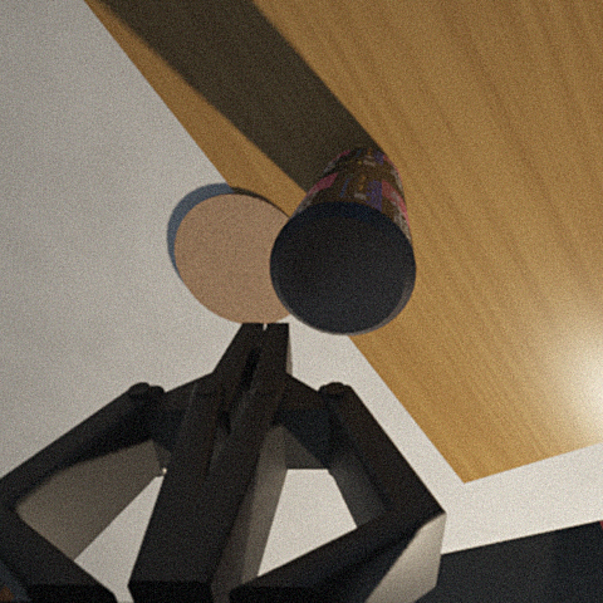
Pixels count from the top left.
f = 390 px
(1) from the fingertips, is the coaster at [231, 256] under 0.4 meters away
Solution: Yes.
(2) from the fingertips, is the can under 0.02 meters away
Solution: No.
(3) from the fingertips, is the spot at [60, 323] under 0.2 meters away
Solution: No.
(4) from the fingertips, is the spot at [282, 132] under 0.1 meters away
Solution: No.
